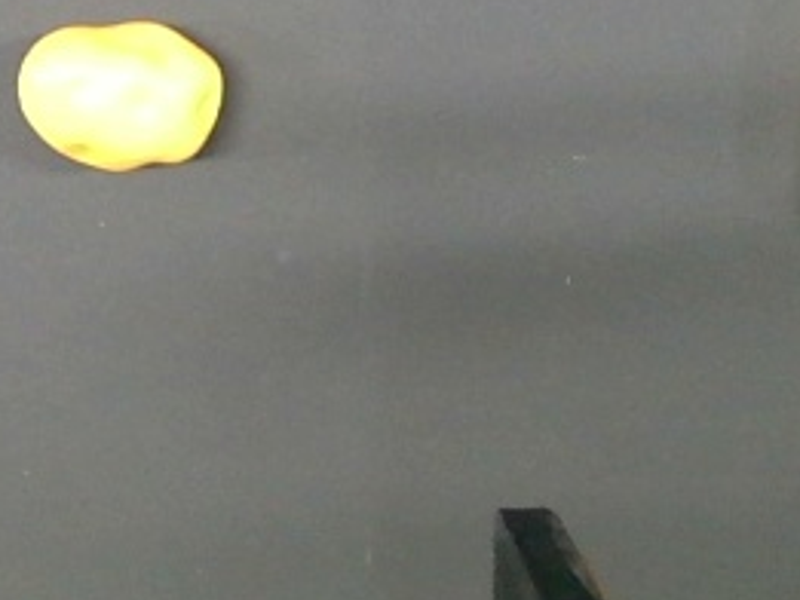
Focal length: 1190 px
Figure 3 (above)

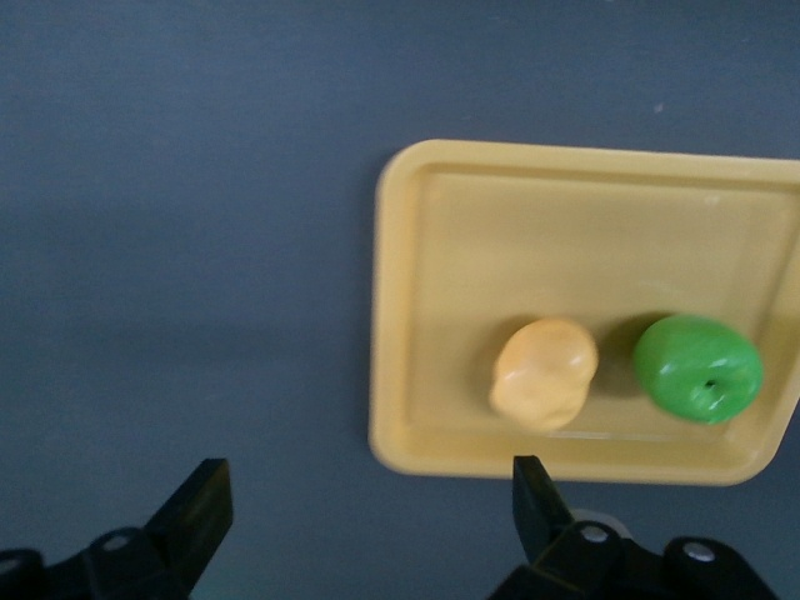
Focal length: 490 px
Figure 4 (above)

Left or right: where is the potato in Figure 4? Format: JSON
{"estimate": "right"}

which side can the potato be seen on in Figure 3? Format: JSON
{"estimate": "left"}

